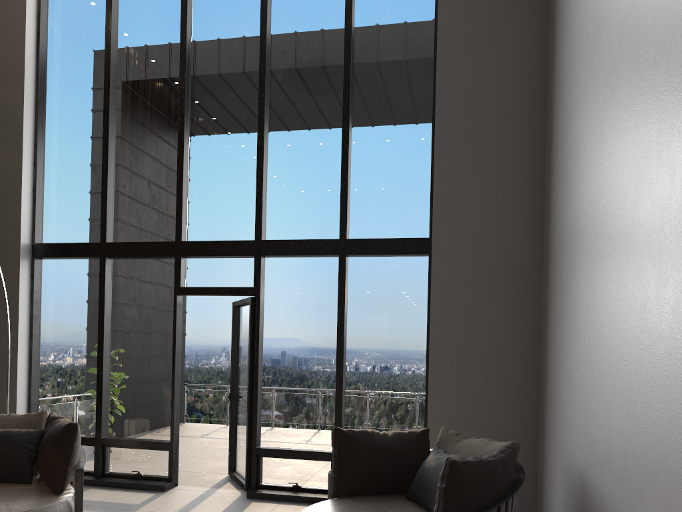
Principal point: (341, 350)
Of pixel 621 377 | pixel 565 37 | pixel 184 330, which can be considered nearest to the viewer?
pixel 621 377

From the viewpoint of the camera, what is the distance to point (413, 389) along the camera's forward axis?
18.2 ft

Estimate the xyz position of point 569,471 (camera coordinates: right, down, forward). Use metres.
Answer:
(1.41, 0.74, 3.60)

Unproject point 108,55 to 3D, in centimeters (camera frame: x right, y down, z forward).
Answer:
(-244, -310, 611)

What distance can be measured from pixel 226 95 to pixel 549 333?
3.99 metres

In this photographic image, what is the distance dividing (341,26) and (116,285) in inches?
137

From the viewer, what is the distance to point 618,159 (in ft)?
8.64

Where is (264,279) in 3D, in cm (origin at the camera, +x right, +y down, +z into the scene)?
(-77, -72, 586)

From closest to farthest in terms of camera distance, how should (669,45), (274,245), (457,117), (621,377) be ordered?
(669,45), (621,377), (457,117), (274,245)

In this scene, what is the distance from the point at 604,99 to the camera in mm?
2935

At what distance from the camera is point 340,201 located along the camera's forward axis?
5.71 meters

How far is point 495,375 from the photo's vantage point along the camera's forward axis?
5.14 metres

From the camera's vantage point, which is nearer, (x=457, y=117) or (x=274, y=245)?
(x=457, y=117)

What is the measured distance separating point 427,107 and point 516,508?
12.4 ft

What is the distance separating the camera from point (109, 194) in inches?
242

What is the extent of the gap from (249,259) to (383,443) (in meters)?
2.62

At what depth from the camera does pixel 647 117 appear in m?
2.22

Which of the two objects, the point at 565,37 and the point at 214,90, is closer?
the point at 565,37

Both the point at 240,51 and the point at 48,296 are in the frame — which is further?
the point at 48,296

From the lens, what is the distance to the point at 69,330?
20.7 ft

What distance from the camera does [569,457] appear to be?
3633 mm

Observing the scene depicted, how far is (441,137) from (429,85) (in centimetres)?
67

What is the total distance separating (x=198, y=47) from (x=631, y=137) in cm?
501
